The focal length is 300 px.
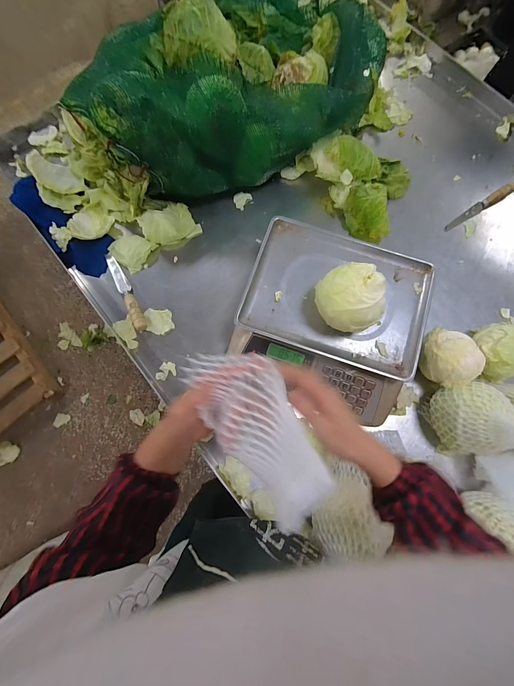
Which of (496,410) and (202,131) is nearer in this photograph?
(496,410)

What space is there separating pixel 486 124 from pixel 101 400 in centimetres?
156.9

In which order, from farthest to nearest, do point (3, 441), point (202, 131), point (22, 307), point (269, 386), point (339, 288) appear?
point (22, 307) → point (3, 441) → point (202, 131) → point (339, 288) → point (269, 386)

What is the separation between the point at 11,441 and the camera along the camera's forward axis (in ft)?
3.76

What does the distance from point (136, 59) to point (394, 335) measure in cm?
74.0

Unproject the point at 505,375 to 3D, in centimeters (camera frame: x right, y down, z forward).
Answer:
(48.6, 6.1, 56.9)

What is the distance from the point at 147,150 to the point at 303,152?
355 millimetres

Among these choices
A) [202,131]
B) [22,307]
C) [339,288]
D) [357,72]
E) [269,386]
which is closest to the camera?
[269,386]

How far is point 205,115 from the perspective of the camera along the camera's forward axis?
1.744 ft

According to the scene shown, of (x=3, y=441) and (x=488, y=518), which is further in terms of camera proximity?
(x=3, y=441)

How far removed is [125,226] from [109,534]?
622 millimetres

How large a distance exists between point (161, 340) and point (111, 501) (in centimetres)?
35.0

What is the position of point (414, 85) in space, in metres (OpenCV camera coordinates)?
(0.433, -0.707, 0.776)

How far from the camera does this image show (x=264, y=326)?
0.55 m

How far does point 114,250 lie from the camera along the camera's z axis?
657 millimetres

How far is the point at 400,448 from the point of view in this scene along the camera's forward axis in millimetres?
575

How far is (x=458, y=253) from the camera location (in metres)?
0.68

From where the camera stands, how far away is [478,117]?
2.467 feet

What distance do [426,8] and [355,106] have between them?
2139mm

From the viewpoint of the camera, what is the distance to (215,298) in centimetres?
65.9

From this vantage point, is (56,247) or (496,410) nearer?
(496,410)

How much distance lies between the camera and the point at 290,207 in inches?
28.00

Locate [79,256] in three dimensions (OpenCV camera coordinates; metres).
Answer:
(-0.381, -0.187, 0.645)
